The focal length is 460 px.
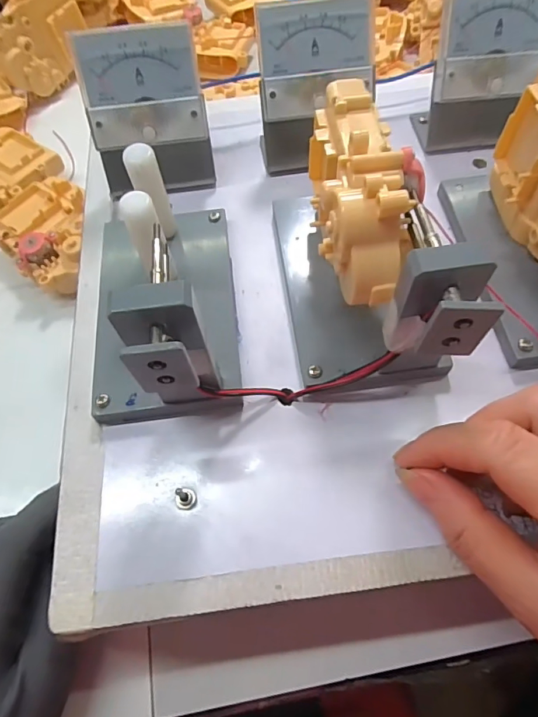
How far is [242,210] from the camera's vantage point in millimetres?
277

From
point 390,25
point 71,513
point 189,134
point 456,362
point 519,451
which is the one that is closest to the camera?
point 519,451

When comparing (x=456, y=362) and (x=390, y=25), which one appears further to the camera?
(x=390, y=25)

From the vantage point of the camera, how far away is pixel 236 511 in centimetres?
19.4

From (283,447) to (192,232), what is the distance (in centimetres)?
13.5

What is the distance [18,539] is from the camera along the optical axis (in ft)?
0.660

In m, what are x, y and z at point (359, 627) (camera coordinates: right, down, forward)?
(0.048, 0.142, 0.242)

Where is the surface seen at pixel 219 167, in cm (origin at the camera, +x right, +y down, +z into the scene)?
(-3.2, -12.3, 29.5)

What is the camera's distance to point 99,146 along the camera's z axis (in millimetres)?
255

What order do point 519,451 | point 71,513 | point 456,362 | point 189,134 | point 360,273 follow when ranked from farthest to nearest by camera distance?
point 189,134, point 456,362, point 71,513, point 360,273, point 519,451

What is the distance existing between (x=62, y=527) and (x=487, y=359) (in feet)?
0.686

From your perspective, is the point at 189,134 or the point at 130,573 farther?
the point at 189,134

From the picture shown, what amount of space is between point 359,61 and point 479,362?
7.05 inches

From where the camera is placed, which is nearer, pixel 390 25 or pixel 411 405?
pixel 411 405

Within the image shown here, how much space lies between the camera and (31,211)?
34.2cm

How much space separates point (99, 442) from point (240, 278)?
0.112 m

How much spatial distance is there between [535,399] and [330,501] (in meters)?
0.089

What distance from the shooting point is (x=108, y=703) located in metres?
0.221

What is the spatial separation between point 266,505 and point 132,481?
6.1 centimetres

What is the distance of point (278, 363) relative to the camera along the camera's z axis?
0.227m

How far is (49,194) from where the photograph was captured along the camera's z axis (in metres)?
0.343

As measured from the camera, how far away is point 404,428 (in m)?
0.206

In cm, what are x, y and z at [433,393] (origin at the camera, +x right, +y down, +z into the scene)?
(7.7, 1.6, 21.6)
